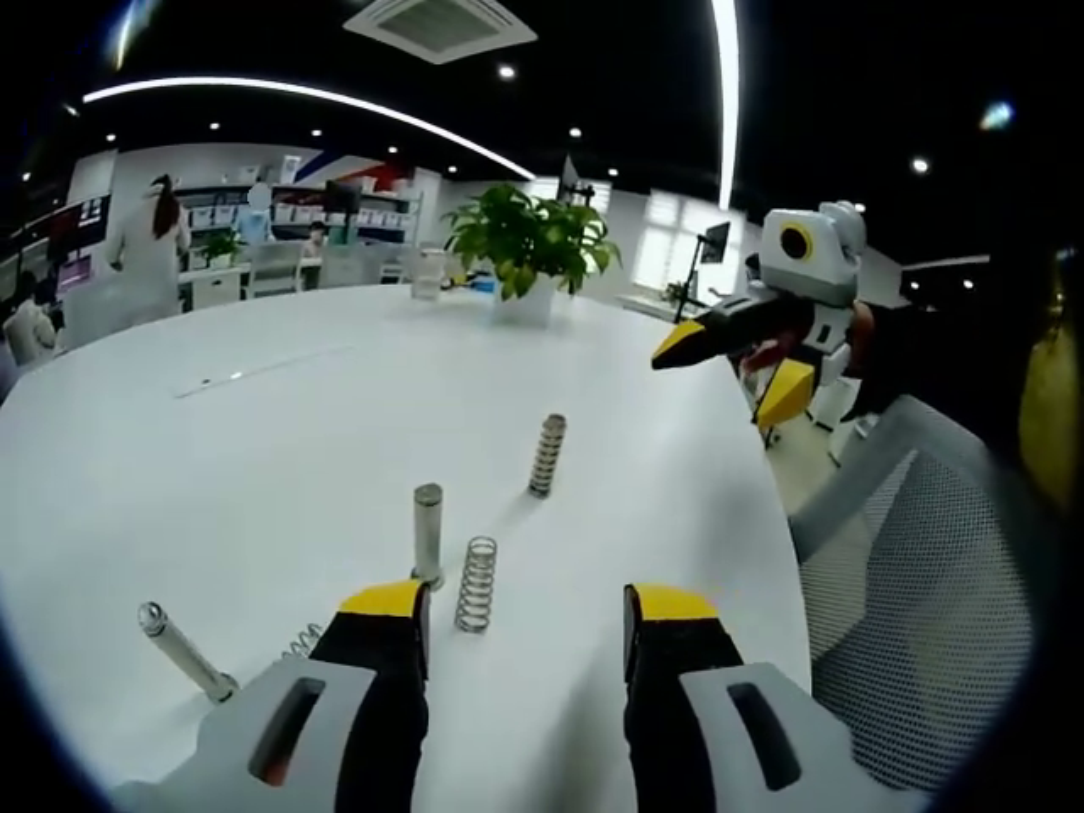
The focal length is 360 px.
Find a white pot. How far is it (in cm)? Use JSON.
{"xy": [529, 309], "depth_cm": 78.3}
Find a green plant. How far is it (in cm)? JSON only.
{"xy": [529, 236], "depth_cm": 67.6}
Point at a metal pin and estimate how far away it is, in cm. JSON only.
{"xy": [427, 571], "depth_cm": 15.4}
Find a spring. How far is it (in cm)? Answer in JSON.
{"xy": [554, 424], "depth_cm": 22.4}
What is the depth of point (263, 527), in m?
0.16
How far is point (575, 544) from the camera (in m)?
0.21
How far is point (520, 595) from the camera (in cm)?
16.5
